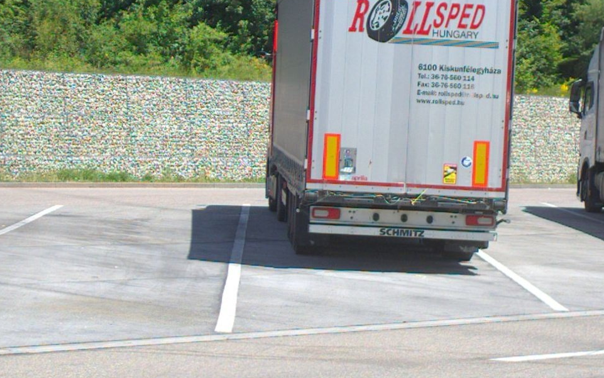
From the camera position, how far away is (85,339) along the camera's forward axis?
18.0 m

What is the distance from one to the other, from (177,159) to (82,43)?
3709mm

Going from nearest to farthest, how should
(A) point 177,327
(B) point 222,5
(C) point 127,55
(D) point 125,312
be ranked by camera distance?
(A) point 177,327 < (D) point 125,312 < (C) point 127,55 < (B) point 222,5

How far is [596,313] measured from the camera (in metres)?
22.3

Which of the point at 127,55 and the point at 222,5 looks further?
the point at 222,5

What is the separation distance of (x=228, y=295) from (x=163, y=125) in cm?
3091

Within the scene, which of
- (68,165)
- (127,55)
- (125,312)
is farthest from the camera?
(127,55)

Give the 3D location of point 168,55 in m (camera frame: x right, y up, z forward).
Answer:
(-3.46, 3.43, 55.57)

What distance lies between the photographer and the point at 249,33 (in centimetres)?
6101

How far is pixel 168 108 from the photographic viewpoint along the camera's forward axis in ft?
176

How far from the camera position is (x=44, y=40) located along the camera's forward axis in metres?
54.7

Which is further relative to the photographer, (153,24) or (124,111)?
(153,24)

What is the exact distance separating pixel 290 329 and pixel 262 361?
3335mm

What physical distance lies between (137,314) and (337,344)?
294 centimetres

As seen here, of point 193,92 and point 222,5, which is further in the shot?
point 222,5

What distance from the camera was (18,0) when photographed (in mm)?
52833

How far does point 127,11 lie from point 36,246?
29.3 m

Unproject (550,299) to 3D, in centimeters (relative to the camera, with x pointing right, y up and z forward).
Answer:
(274, -122, 2384)

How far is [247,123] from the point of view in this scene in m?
55.5

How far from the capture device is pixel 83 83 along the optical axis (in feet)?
170

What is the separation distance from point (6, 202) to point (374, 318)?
66.2ft

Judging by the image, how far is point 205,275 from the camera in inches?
986

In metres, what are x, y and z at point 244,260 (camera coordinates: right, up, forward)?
(-0.75, -0.91, 27.74)
